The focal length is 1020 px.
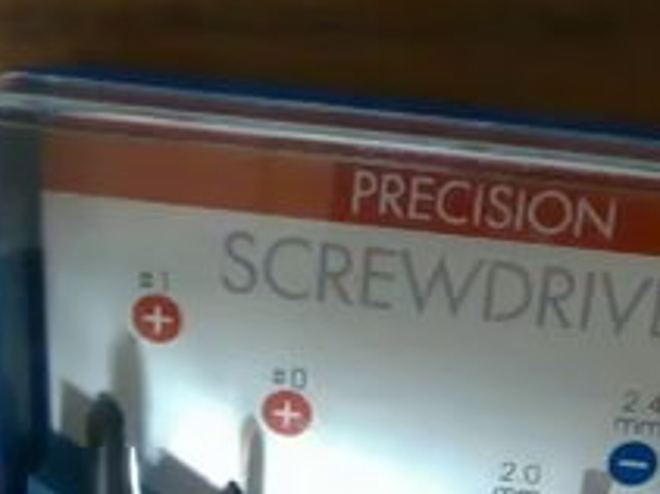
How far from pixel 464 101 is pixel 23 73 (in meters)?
0.035

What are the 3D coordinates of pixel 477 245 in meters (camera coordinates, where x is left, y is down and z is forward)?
(-0.012, 0.000, 0.080)

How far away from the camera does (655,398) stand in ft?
0.267

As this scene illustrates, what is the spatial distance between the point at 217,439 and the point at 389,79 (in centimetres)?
3.3

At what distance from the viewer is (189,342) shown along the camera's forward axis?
86mm

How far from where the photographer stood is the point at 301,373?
0.085 metres

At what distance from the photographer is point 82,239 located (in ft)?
0.277

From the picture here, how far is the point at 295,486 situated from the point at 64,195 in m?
0.031

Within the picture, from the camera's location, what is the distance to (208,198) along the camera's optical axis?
0.082m

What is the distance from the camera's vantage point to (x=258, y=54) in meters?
0.082

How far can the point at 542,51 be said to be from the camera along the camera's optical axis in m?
0.079

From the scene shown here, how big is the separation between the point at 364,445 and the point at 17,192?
35mm

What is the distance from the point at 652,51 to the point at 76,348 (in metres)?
0.052

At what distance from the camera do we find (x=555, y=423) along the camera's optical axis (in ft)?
0.272

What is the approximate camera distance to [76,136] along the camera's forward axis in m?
0.083

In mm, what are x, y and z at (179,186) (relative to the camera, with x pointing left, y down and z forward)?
(12, -5, 82)

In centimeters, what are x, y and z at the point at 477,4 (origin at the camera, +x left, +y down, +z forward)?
(-1.1, -1.8, 7.9)
